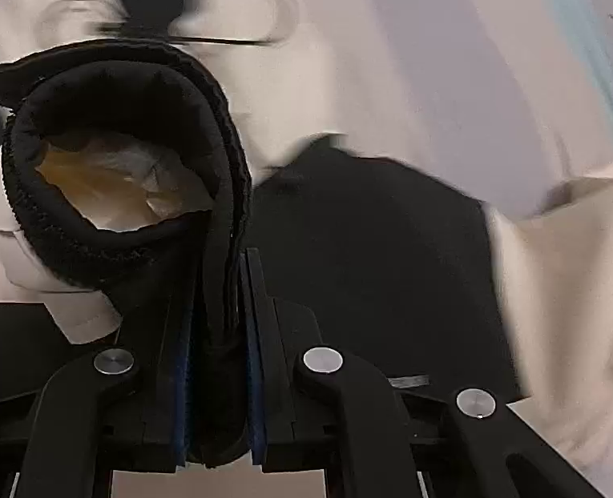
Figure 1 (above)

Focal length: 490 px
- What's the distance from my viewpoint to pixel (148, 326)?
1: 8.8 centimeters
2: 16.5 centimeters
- 1
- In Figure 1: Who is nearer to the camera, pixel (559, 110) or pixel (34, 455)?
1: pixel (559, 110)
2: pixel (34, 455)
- 2
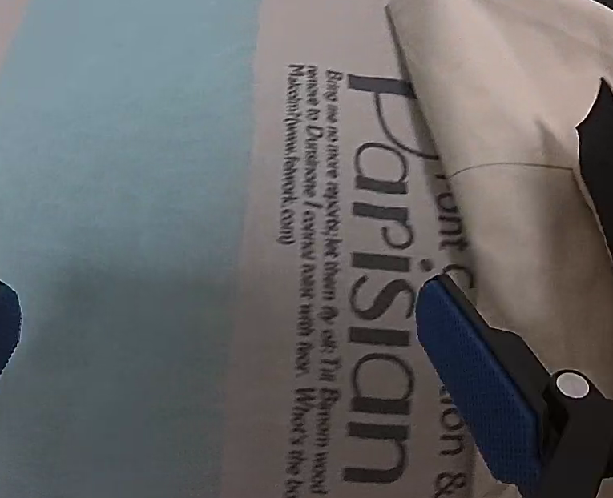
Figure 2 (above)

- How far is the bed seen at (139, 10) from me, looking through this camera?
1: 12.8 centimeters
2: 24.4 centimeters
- 2
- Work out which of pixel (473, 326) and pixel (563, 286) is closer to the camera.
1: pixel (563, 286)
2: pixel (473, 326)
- 2
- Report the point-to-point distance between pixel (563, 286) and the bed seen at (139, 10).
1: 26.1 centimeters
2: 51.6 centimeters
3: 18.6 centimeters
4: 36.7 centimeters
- 1
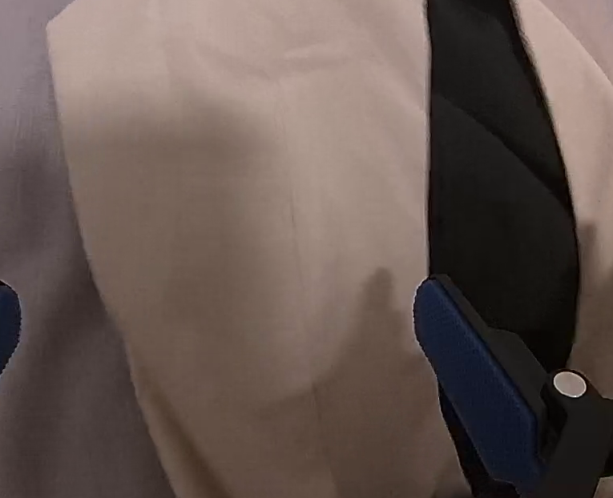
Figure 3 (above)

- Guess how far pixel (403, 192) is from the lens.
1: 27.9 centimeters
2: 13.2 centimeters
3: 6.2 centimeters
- 2
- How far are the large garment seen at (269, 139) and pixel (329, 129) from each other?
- 1.6 centimeters
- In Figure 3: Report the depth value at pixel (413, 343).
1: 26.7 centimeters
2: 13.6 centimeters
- 2
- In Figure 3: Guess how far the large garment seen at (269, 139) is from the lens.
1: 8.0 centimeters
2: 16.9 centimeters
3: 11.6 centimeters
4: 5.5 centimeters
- 3
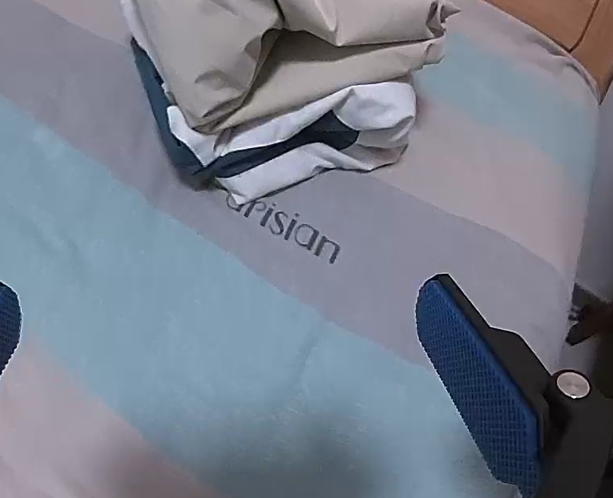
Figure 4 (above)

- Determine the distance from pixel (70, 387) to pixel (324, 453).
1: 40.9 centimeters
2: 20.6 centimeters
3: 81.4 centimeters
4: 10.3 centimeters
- 2
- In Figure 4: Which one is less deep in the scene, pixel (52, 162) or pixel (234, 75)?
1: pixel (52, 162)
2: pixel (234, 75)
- 2
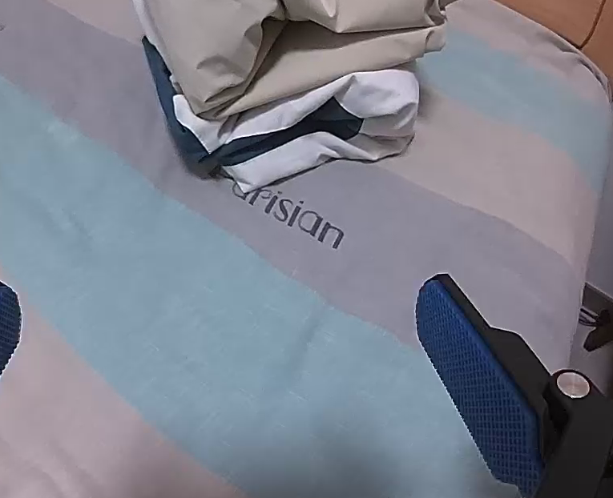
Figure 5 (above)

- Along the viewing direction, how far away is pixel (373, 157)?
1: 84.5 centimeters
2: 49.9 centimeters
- 2
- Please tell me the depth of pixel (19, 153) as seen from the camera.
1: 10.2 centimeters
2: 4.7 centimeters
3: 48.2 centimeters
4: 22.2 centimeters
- 3
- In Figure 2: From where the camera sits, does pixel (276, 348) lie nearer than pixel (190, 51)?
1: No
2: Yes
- 2
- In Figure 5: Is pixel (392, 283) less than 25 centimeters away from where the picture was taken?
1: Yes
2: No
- 2
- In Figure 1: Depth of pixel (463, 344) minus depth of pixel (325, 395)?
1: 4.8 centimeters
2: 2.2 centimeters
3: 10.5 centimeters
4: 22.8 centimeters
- 4
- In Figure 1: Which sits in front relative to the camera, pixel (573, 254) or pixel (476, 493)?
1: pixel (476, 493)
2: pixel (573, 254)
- 1
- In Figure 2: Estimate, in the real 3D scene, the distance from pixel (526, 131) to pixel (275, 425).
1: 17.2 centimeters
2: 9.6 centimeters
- 1
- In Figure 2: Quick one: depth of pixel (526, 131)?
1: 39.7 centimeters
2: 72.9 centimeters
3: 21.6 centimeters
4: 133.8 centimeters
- 3
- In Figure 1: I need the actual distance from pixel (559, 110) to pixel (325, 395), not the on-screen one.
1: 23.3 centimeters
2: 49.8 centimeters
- 2
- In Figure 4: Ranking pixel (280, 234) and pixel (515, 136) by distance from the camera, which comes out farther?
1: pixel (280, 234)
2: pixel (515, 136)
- 2
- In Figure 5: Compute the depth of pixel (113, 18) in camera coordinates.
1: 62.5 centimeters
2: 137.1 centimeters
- 1
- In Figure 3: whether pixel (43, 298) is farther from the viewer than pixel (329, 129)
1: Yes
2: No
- 1
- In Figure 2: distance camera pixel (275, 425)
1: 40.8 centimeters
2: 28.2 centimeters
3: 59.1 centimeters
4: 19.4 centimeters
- 4
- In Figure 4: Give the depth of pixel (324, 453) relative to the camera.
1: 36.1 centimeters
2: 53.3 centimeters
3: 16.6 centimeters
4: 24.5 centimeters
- 1
